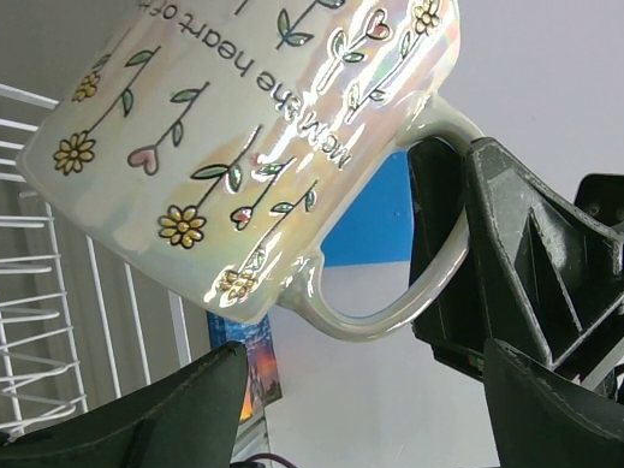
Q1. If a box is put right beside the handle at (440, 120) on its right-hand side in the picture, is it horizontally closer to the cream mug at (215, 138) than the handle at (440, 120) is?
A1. No

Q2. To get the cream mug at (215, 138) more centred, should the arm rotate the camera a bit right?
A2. No

